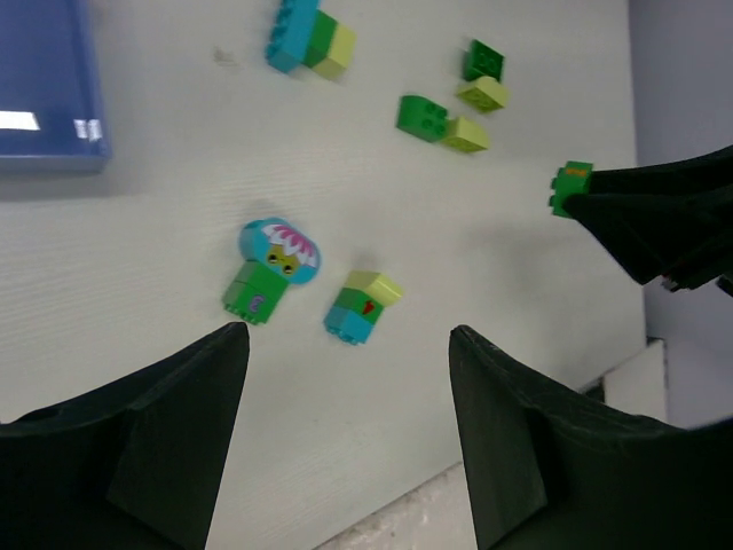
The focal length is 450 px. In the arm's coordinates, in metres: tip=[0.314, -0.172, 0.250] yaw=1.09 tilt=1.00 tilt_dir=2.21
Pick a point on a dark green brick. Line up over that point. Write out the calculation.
Dark green brick: at (324, 29)
Where the gripper would land: (187, 297)
Gap right in the picture ≈ 0.096 m
Gap up in the picture ≈ 0.214 m
Picture right, in the arm's axes = (cos(yaw), sin(yaw)) = (cos(1.09), sin(1.09)) = (0.462, 0.887)
Picture up, in the arm's axes = (-sin(yaw), cos(yaw)) = (-0.887, 0.462)
Move = gap right × picture right + gap up × picture up = 0.096 × (0.462, 0.887) + 0.214 × (-0.887, 0.462) = (-0.145, 0.184) m
Target = tip + move = (0.314, -0.172) + (-0.145, 0.184) = (0.169, 0.012) m
Distance to move = √((-0.145)² + 0.184²) = 0.234 m
Lined up before moving (within 0.02 m)? 0.234 ≥ 0.02, so no
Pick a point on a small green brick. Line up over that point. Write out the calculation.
Small green brick: at (352, 298)
Where the gripper would land: (187, 297)
Gap right in the picture ≈ 0.133 m
Gap up in the picture ≈ -0.004 m
Picture right, in the arm's axes = (cos(yaw), sin(yaw)) = (cos(1.09), sin(1.09)) = (0.462, 0.887)
Picture up, in the arm's axes = (-sin(yaw), cos(yaw)) = (-0.887, 0.462)
Move = gap right × picture right + gap up × picture up = 0.133 × (0.462, 0.887) + (-0.004) × (-0.887, 0.462) = (0.065, 0.116) m
Target = tip + move = (0.314, -0.172) + (0.065, 0.116) = (0.379, -0.056) m
Distance to move = √(0.065² + 0.116²) = 0.133 m
Lined up before moving (within 0.02 m)? 0.133 ≥ 0.02, so no
